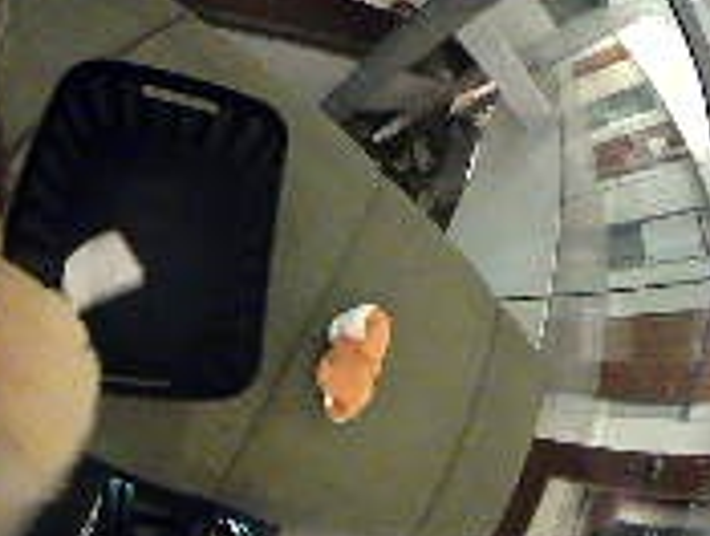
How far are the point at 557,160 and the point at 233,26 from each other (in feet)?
15.12

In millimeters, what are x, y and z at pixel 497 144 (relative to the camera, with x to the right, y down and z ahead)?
(2525, -2142, 4928)

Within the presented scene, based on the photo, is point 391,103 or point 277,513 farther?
point 391,103

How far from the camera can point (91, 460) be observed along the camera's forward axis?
0.34 metres

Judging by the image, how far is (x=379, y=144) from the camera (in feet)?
17.66

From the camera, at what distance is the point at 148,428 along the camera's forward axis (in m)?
0.34

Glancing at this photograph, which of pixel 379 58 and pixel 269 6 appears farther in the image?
pixel 379 58

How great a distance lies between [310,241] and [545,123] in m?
5.29

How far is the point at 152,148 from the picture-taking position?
389mm

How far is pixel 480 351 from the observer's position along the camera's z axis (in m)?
0.84

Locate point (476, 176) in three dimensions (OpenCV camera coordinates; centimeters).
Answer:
(201.9, -148.6, 478.5)

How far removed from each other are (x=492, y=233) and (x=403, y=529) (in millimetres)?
3650

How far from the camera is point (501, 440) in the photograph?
0.90m

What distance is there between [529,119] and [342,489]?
558.7 cm

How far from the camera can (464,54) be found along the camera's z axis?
469.7cm

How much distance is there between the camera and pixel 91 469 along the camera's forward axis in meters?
0.34

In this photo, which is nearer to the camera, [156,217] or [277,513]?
[156,217]
